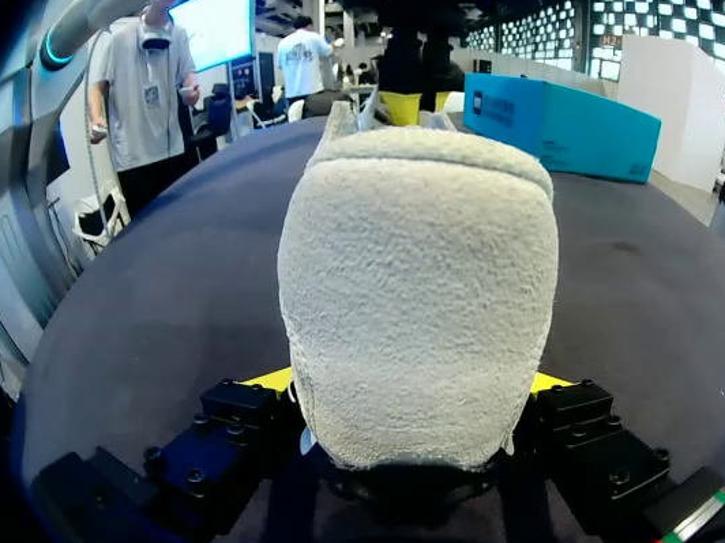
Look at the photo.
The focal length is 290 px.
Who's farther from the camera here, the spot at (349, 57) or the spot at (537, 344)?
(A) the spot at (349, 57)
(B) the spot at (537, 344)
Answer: (A)
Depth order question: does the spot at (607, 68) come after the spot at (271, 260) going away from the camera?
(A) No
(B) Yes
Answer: (B)
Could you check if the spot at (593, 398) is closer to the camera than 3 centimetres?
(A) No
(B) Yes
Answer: (A)
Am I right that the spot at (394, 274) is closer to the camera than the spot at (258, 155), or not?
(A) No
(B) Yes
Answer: (B)
